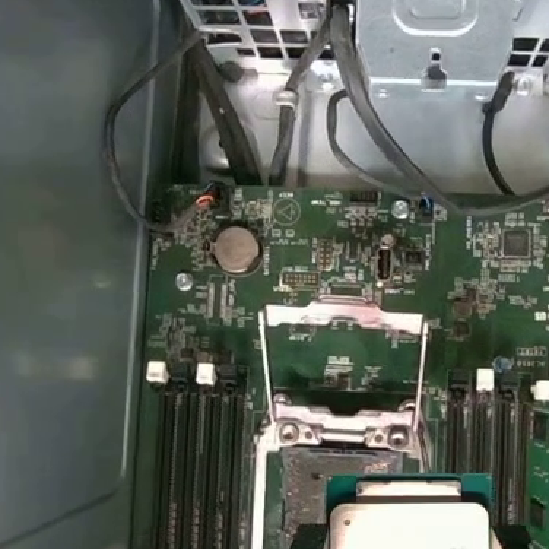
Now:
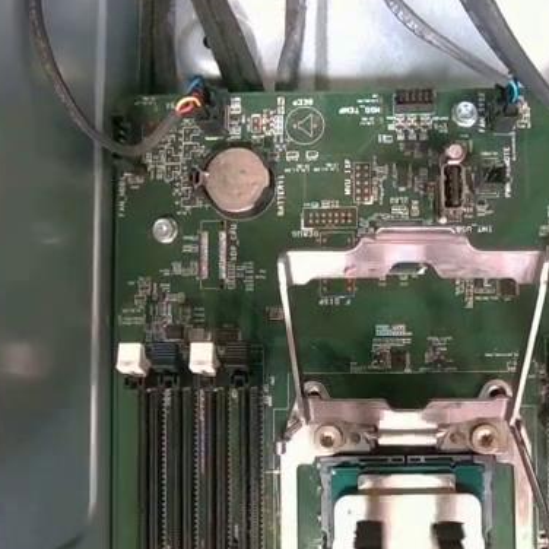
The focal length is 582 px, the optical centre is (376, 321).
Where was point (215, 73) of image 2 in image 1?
[225, 166]
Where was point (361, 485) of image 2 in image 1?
[310, 468]
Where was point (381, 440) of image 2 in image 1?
[326, 437]
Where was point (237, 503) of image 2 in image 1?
[223, 476]
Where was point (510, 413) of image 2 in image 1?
[413, 423]
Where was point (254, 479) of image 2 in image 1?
[237, 460]
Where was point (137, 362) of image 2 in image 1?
[161, 374]
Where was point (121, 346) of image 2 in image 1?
[150, 363]
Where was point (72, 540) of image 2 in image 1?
[109, 494]
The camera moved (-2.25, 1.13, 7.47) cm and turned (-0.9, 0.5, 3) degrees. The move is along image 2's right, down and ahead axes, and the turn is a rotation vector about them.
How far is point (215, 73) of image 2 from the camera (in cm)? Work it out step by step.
In image 1: (225, 166)
Lens distortion: small
Without the rotation = (225, 166) rotated by (0.9, -0.5, -3) degrees = (211, 164)
Shift in y = 164 - 73 = 91 px
Pixels from centre = 164 - 321 = -157 px
Depth = (focal length * move down - pixels from centre * move ahead) / shift = (582 * 1.13 - (-157) * 7.47) / 91 = (657.66 - (-1172.79)) / 91 = 1830.45 / 91 = 20.1 cm
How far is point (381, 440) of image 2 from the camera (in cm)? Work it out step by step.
In image 1: (326, 437)
Lens distortion: small
Without the rotation = (326, 437) rotated by (0.9, -0.5, -3) degrees = (327, 430)
Shift in x = 327 - 381 = -54 px
Pixels from centre = 327 - 376 = -49 px
Depth = (focal length * move right - pixels from centre * move ahead) / shift = (582 * (-2.25) - (-49) * 7.47) / (-54) = (-1309.5 - (-366.03)) / (-54) = -943.47 / (-54) = 17.5 cm
